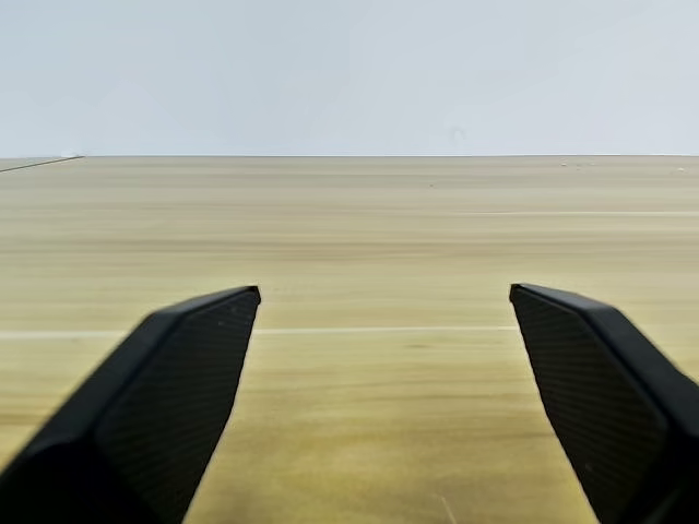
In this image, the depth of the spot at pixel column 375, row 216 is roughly 319 millimetres.
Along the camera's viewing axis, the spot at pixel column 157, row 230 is 282 millimetres out.
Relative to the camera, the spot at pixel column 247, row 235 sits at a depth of 279 millimetres.
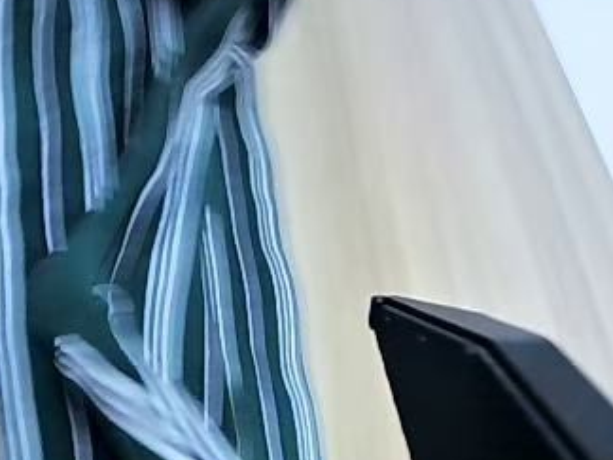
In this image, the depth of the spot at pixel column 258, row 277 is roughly 224 millimetres.
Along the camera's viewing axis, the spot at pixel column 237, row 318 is 206 millimetres out.
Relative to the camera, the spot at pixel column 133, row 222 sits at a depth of 175 millimetres.
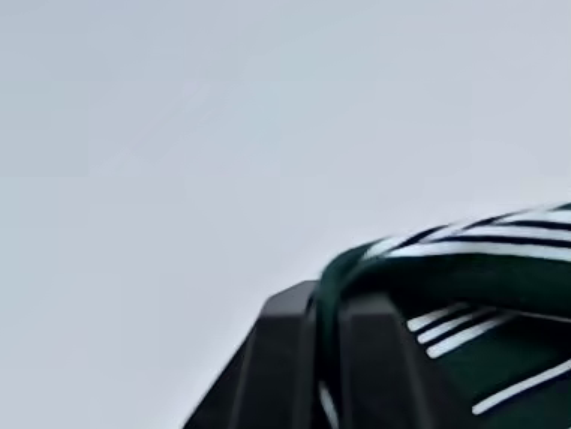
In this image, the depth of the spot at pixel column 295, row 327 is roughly 69 millimetres.
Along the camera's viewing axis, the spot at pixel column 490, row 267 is 84 millimetres out.
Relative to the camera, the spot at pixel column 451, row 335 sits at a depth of 88 millimetres.
